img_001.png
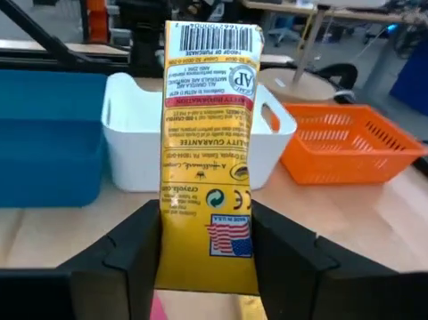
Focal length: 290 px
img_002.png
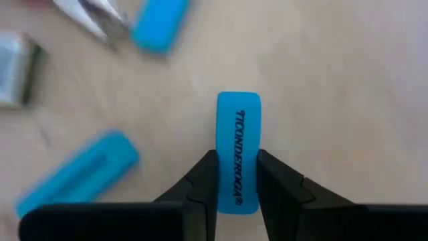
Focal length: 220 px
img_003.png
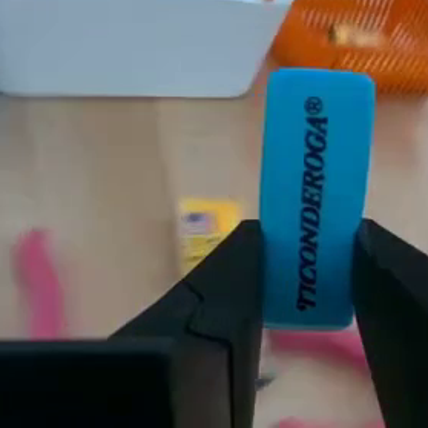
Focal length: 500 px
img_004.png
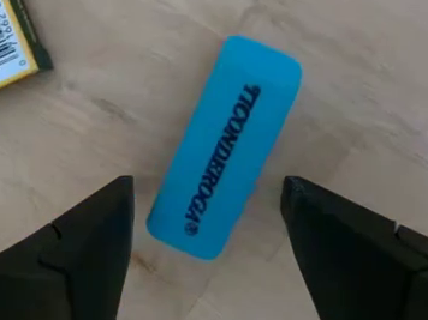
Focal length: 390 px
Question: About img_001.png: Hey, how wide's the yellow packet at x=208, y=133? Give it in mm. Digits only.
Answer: 28

